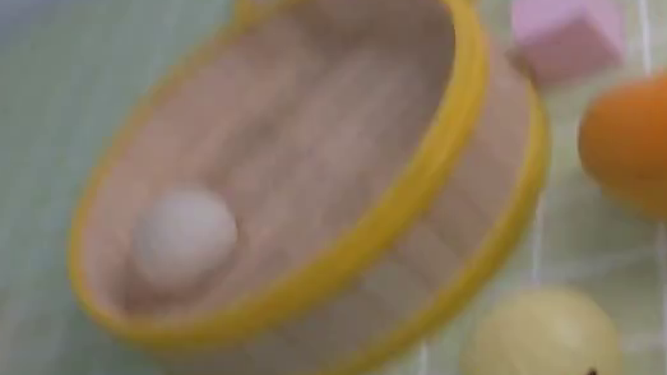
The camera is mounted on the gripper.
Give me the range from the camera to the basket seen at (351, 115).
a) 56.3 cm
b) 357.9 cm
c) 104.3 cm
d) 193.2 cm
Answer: a) 56.3 cm
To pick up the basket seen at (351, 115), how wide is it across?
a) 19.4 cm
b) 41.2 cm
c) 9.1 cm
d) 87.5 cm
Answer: a) 19.4 cm
